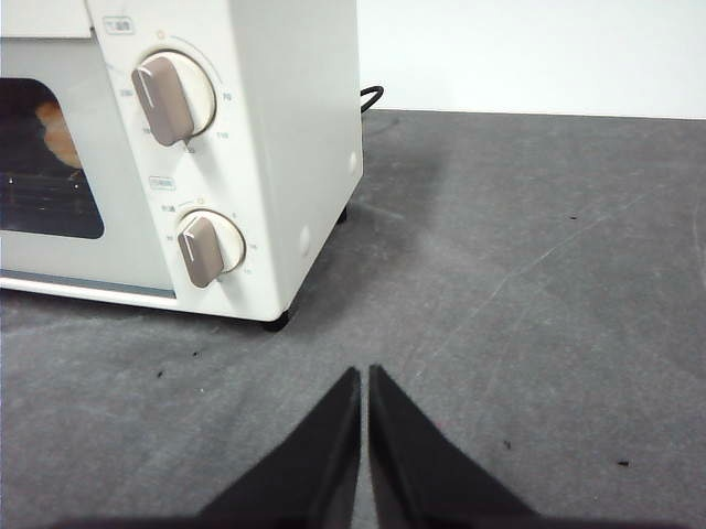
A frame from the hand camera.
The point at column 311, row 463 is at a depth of 0.078 m.
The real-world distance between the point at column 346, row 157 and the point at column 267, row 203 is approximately 0.145 m.
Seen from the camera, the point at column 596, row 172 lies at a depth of 0.510 m.
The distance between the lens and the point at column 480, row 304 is 0.338 m.
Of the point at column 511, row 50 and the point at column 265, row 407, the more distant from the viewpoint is the point at column 511, row 50.
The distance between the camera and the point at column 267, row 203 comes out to 0.245 m.
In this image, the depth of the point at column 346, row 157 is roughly 0.377 m.
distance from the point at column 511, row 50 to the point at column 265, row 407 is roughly 0.553 m
